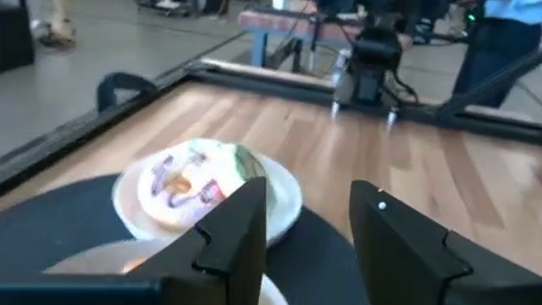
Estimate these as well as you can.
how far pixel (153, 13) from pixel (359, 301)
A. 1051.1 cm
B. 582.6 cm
B.
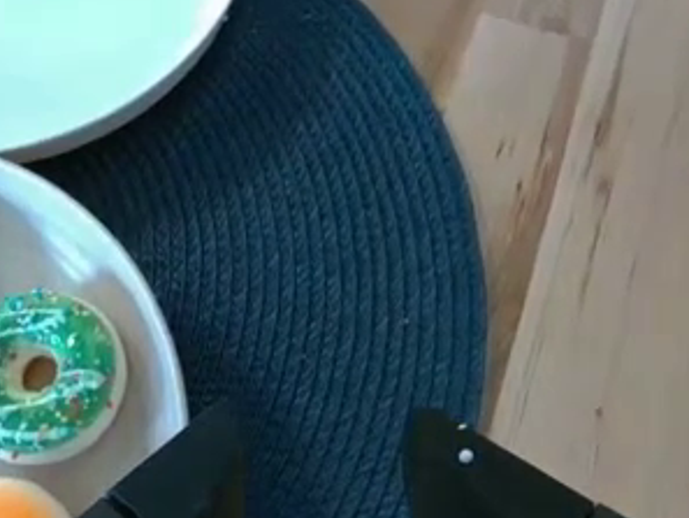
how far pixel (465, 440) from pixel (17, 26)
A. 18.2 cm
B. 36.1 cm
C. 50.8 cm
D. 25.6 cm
D.
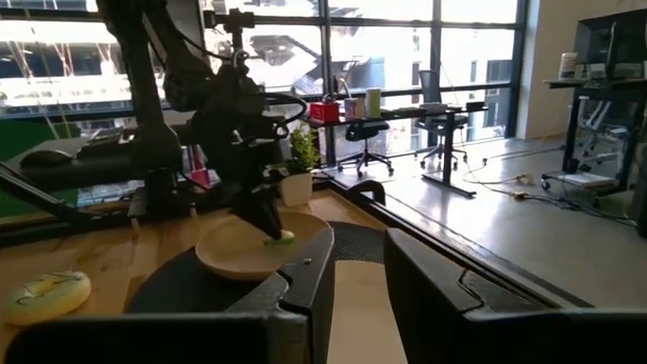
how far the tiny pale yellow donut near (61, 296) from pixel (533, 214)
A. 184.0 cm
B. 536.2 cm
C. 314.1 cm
C.
